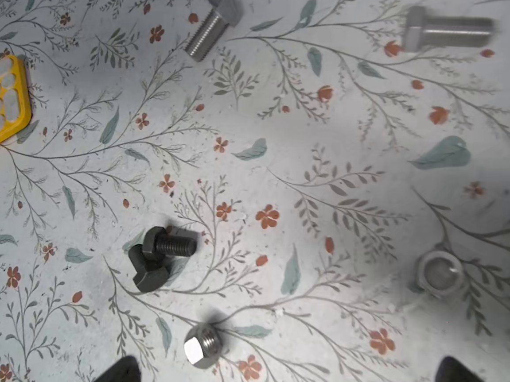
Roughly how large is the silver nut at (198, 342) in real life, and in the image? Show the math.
Real size ≈ 2.5 cm
Edge pixels: (187, 334), (218, 357)
Size in the image = √((218 − 187)² + (357 − 334)²) = 39 px
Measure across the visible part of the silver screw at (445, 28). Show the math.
Real size ≈ 5.2 cm
Edge pixels: (405, 28), (494, 28)
Size in the image = 494 − 405 = 89 px
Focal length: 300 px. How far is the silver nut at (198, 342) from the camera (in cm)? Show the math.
Distance = focal length × real size ÷ size in the image = 300 × 2.5 ÷ 39 = 19.2 cm
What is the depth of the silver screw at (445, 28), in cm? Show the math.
Distance = focal length × real size ÷ size in the image = 300 × 5.2 ÷ 89 = 17.5 cm
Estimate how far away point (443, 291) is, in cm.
16.4
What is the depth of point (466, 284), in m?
0.172
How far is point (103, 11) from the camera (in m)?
0.301
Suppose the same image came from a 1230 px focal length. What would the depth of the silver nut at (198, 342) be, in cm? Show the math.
Distance = focal length × real size ÷ size in the image = 1230 × 2.5 ÷ 39 = 78.8 cm
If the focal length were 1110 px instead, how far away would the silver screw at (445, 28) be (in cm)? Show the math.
Distance = focal length × real size ÷ size in the image = 1110 × 5.2 ÷ 89 = 64.9 cm
